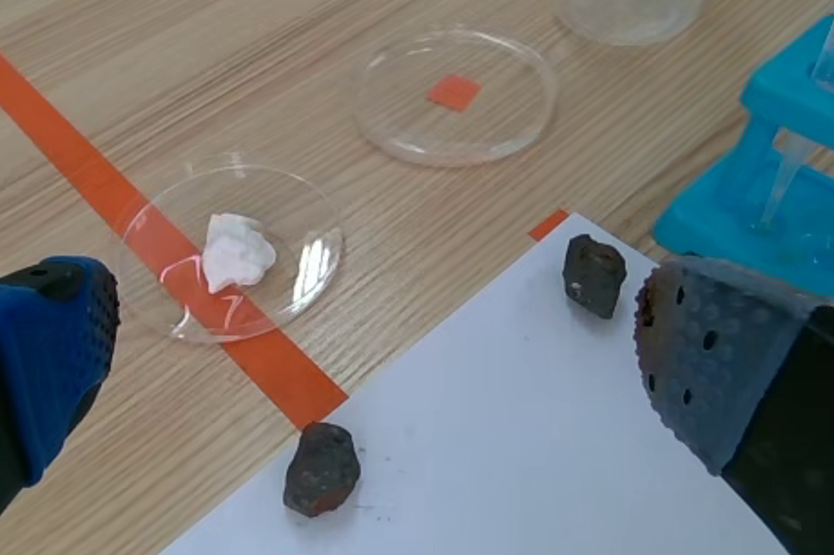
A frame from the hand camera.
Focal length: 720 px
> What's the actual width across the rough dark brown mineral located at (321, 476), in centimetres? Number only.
1.9
